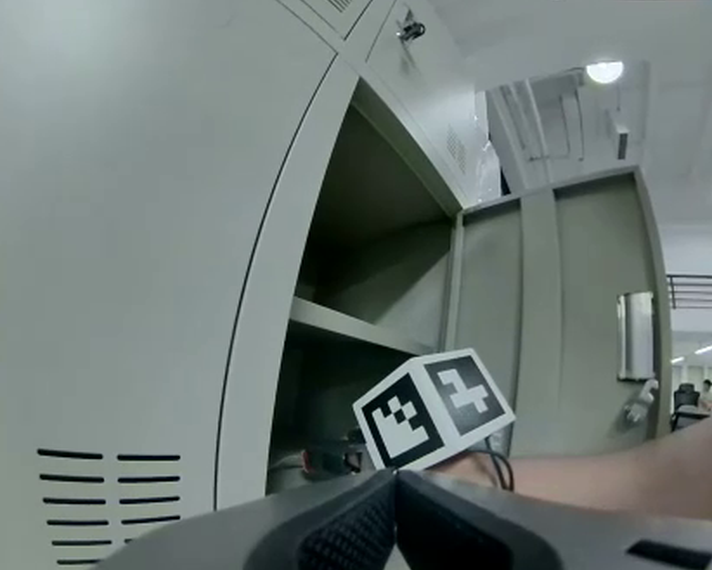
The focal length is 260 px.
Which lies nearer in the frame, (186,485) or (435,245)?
(186,485)

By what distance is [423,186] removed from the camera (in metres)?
0.362

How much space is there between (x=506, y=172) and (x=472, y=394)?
5401 millimetres

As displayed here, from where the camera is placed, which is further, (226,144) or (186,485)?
(226,144)

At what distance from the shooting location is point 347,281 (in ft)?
1.984

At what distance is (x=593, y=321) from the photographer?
0.670 feet

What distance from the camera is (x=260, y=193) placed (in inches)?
6.08

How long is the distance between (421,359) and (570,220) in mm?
271

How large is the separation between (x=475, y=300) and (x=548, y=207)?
155mm

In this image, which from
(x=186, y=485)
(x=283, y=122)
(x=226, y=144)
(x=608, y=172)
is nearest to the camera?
(x=186, y=485)

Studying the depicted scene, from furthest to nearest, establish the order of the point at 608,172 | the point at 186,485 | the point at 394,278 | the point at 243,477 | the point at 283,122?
the point at 394,278 → the point at 608,172 → the point at 283,122 → the point at 243,477 → the point at 186,485

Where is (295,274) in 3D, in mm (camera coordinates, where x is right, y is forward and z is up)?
(-38, 166, 7)

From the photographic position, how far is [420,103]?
321mm

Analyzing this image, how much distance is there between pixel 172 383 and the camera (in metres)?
0.107

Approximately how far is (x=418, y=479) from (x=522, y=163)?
5.525m

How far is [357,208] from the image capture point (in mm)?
471

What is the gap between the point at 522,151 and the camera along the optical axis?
4.044 meters

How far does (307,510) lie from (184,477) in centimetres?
8.5

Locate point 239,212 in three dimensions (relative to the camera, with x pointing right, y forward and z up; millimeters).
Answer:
(-64, 144, 41)

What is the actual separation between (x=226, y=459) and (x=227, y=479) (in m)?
0.012

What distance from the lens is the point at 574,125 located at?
3.375m

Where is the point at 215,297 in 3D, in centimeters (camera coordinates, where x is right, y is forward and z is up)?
(-7.2, 12.9, -0.4)

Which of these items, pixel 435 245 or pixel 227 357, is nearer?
pixel 227 357
